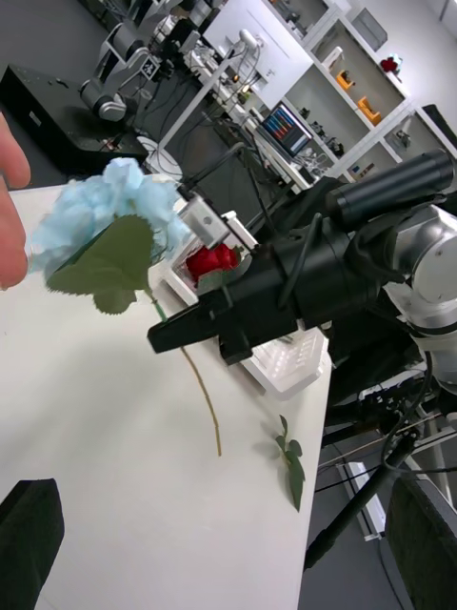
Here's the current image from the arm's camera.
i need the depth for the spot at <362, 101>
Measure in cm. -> roughly 399.6 cm
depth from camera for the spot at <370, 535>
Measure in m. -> roughly 2.089 m
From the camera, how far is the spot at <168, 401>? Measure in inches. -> roughly 21.9 in
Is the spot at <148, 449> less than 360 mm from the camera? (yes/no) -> no
